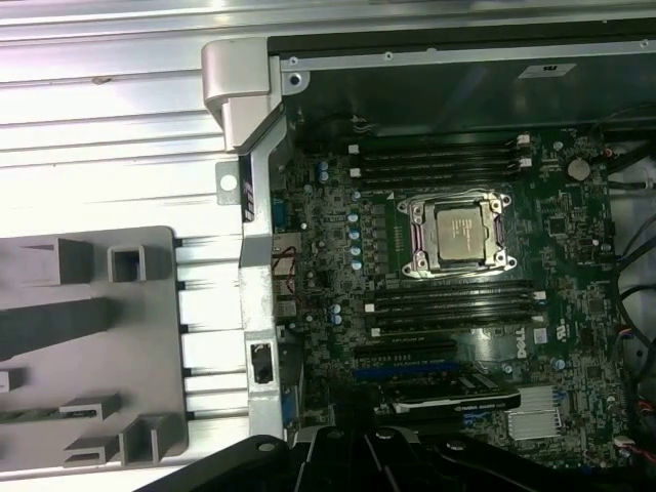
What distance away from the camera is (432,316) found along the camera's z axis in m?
0.35

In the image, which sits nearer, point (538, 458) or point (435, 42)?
point (435, 42)

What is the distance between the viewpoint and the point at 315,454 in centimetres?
10.6

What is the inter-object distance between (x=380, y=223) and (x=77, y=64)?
32.2 cm

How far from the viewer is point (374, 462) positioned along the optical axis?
109 mm

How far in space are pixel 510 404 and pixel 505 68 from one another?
0.22 meters

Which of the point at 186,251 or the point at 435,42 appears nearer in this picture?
the point at 435,42

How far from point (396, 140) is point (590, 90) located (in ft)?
0.48

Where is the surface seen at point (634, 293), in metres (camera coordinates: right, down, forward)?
(0.281, 0.038, 0.366)

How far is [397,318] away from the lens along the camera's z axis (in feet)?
1.16

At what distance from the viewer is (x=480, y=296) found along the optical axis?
35.7 cm

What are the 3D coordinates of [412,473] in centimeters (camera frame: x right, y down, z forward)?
(2.1, 5.3, 9.6)

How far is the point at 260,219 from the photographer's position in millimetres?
222

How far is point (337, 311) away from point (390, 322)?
0.154 feet

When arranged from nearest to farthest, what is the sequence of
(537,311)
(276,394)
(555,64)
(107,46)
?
(276,394) < (555,64) < (537,311) < (107,46)

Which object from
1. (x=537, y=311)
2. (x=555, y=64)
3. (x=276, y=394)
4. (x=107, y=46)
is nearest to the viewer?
(x=276, y=394)

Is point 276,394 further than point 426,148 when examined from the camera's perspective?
No

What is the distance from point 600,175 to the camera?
36.4 centimetres

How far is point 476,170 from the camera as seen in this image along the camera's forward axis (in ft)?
1.18

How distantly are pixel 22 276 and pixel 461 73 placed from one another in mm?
395

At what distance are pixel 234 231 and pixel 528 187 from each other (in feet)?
0.88

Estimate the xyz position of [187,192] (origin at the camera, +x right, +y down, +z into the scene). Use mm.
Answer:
(-129, -55, 376)

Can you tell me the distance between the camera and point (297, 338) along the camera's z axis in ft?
1.16
